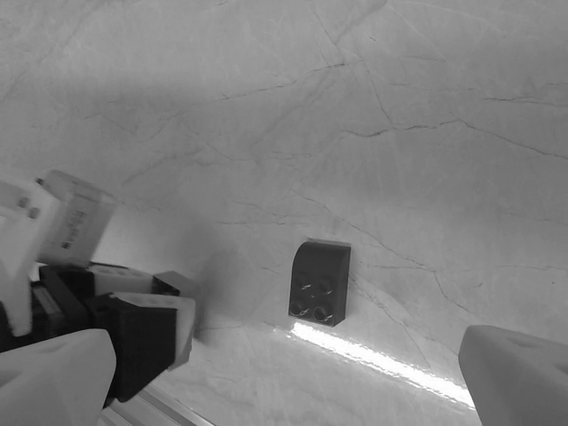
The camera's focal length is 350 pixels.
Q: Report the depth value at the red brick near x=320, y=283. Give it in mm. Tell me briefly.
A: I'd say 212 mm.
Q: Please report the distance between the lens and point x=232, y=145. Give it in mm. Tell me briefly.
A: 273 mm.
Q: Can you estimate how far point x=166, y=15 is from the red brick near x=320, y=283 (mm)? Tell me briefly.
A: About 278 mm.
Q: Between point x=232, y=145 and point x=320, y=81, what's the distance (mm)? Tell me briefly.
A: 83 mm or so.
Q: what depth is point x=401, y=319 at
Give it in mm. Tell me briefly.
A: Depth: 206 mm.
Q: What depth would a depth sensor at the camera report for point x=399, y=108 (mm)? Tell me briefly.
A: That's 211 mm.
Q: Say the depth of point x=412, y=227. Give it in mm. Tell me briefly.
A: Its depth is about 205 mm.
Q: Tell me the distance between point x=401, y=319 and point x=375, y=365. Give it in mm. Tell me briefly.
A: Straight line: 34 mm.
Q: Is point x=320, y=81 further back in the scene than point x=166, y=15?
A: nope
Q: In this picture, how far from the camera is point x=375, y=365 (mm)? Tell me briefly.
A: Roughly 212 mm.
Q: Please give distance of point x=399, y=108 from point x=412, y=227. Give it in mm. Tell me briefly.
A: I get 72 mm.
